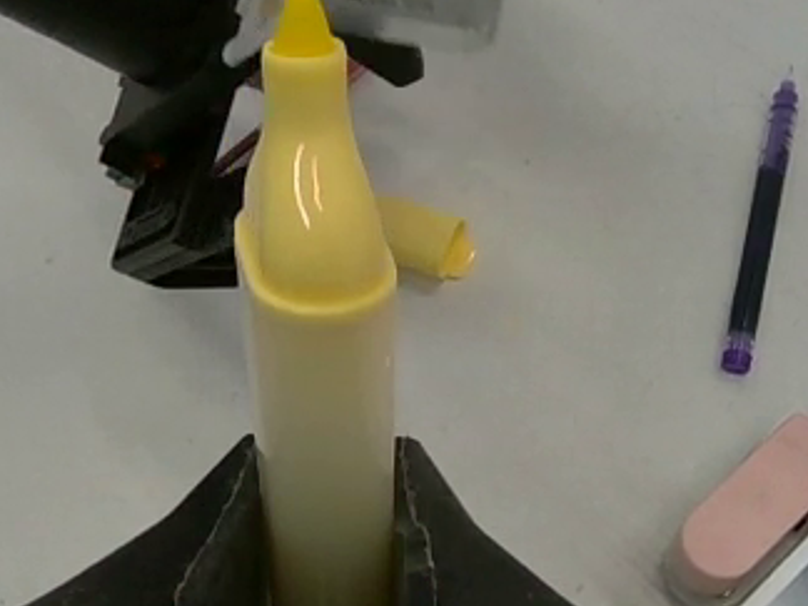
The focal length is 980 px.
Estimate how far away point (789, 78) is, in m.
0.364
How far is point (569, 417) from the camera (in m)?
0.333
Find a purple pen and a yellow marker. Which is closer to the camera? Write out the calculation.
Purple pen: at (781, 118), depth ≈ 35.1 cm
Yellow marker: at (315, 263), depth ≈ 8.6 cm
Comparison: 8.6 < 35.1
Closer to the camera: yellow marker
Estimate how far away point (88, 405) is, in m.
0.381
